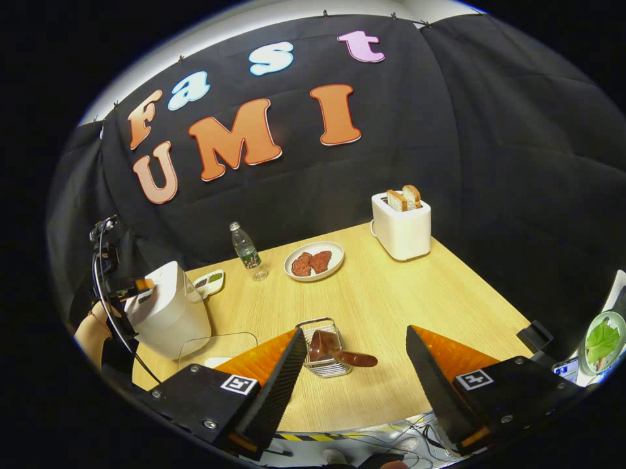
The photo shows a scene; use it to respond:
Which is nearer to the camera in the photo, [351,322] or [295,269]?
[351,322]

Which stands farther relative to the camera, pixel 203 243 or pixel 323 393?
pixel 203 243

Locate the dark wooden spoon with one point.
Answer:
(343, 354)

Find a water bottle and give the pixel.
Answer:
(245, 251)

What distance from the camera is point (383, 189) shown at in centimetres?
83.3

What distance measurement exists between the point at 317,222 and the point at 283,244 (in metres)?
0.193

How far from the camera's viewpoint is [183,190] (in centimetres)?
82.2

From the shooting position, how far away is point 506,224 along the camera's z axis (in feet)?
1.836

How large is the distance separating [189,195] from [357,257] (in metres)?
0.800

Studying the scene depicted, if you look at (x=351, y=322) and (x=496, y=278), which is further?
(x=496, y=278)

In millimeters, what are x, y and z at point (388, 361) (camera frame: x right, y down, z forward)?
(116, 245, 272)

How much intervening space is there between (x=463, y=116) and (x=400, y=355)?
102.0cm

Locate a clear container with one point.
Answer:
(219, 342)

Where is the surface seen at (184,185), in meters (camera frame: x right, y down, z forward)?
(-0.612, -0.255, 0.811)

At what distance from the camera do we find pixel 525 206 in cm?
44.3

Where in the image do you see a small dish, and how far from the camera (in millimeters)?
(210,281), 733 millimeters

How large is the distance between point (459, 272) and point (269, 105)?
2.994ft

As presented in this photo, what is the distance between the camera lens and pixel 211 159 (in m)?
0.759

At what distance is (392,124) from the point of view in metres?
0.702

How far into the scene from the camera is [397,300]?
0.405 m

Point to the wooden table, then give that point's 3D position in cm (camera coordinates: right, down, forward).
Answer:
(427, 293), at (24.5, 14.8, 39.0)

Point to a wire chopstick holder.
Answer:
(323,370)

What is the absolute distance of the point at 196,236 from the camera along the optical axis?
3.040 ft
